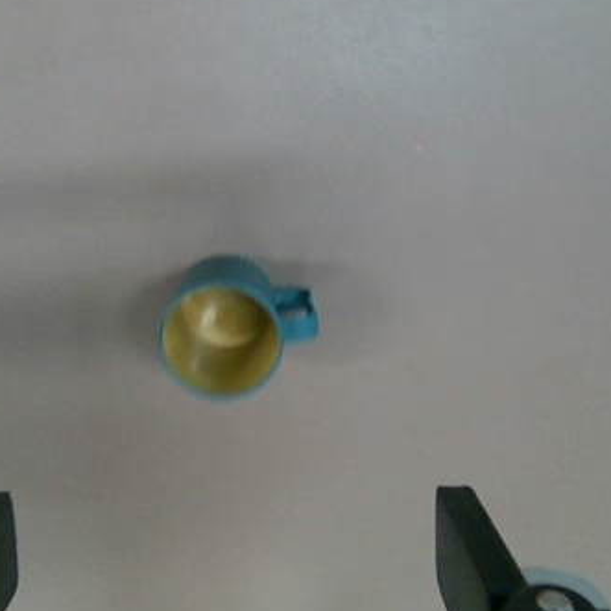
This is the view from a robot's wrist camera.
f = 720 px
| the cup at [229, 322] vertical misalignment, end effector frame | down by 0.050 meters |
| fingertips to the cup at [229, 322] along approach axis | 0.395 meters |
